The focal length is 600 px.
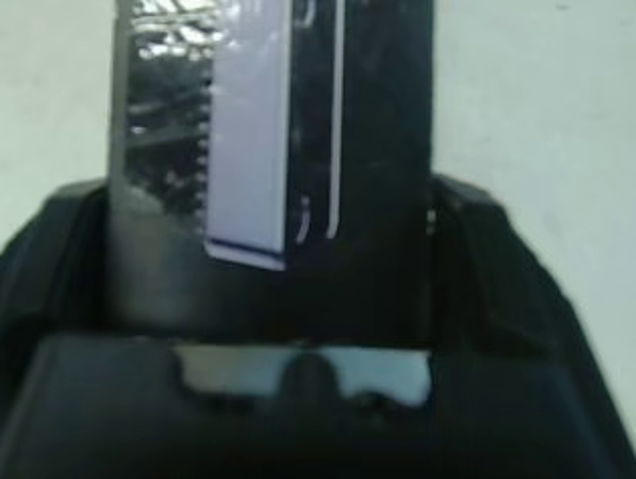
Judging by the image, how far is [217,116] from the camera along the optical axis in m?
0.098

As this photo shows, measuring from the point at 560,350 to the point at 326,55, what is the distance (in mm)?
58

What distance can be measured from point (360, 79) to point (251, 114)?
2.0 cm

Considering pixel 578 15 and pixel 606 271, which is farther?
pixel 578 15

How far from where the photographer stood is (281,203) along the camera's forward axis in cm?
9.7

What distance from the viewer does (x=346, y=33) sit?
0.102m

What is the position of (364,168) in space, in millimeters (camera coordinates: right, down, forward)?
(8, -12, 101)

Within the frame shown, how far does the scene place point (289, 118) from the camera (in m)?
0.098

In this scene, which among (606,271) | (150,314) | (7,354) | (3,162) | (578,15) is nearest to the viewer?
(7,354)

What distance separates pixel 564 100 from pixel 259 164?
5.41 inches

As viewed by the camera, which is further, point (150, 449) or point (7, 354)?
point (7, 354)

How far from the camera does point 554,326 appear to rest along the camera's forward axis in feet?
0.270

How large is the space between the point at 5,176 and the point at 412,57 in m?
0.092

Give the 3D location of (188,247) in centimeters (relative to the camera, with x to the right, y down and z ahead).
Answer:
(-2.1, 0.1, 9.7)

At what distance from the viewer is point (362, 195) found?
10.1 centimetres

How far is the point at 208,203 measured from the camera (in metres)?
0.097

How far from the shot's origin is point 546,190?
0.603 ft

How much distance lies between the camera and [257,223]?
0.097 meters

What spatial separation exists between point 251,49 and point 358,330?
0.163ft

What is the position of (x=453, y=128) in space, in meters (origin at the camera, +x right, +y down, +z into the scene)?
(0.039, -0.033, 0.179)

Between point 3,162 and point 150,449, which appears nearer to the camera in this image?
point 150,449

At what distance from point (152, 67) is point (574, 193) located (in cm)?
13.8

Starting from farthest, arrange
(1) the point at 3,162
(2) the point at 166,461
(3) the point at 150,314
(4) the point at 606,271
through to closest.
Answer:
(4) the point at 606,271
(1) the point at 3,162
(3) the point at 150,314
(2) the point at 166,461
